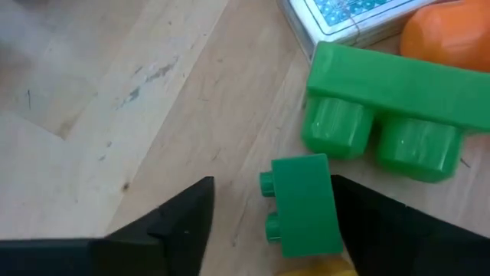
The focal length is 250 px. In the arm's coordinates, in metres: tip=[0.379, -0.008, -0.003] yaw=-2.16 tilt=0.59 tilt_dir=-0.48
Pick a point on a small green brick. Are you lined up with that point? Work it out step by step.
Small green brick: pixel (302, 205)
Going straight down, the gripper lands at: (269, 183)
Gap right in the image ≈ 0.010 m
Gap up in the image ≈ -0.008 m
Image right, in the arm's axes = (cos(yaw), sin(yaw)) = (cos(-2.16), sin(-2.16)) = (-0.556, -0.831)
Image up, in the arm's axes = (-sin(yaw), cos(yaw)) = (0.831, -0.556)
Move = gap right · image right + gap up · image up = 0.010 · (-0.556, -0.831) + (-0.008) · (0.831, -0.556) = (-0.012, -0.004) m
New position = tip + move = (0.379, -0.008) + (-0.012, -0.004) = (0.367, -0.012) m
Distance to move = √((-0.012)² + (-0.004)²) = 0.013 m
Lined up (within 0.02 m)? 0.013 < 0.02, so yes
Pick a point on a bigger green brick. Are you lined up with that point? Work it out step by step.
Bigger green brick: pixel (398, 115)
Going straight down, the gripper lands at: (269, 183)
Gap right in the image ≈ 0.045 m
Gap up in the image ≈ 0.021 m
Image right, in the arm's axes = (cos(yaw), sin(yaw)) = (cos(-2.16), sin(-2.16)) = (-0.556, -0.831)
Image up, in the arm's axes = (-sin(yaw), cos(yaw)) = (0.831, -0.556)
Move = gap right · image right + gap up · image up = 0.045 · (-0.556, -0.831) + 0.021 · (0.831, -0.556) = (-0.008, -0.049) m
New position = tip + move = (0.379, -0.008) + (-0.008, -0.049) = (0.371, -0.057) m
Distance to move = √((-0.008)² + (-0.049)²) = 0.050 m
Lined up (within 0.02 m)? 0.050 ≥ 0.02, so no
